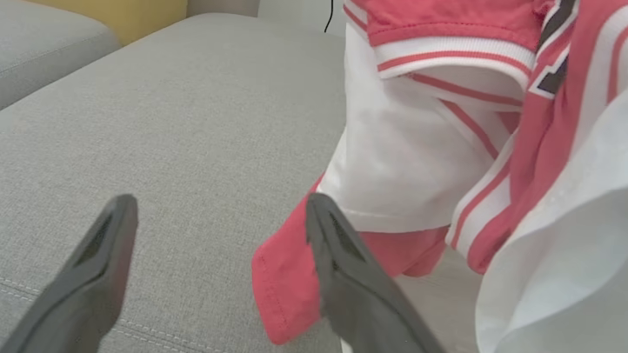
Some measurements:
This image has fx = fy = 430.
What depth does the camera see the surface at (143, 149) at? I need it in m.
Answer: Maybe 0.47 m.
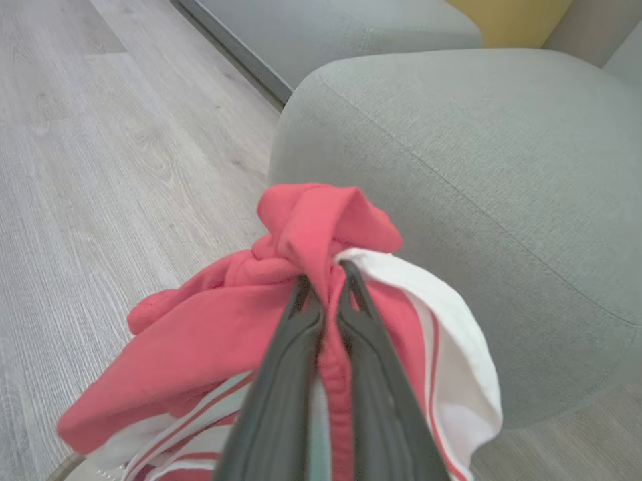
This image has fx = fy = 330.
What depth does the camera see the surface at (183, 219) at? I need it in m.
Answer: Maybe 0.65 m.
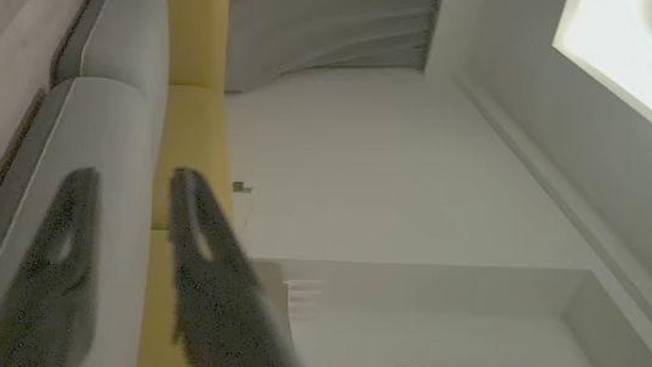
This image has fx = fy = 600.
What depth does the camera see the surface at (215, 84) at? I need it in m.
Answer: Maybe 3.21 m.
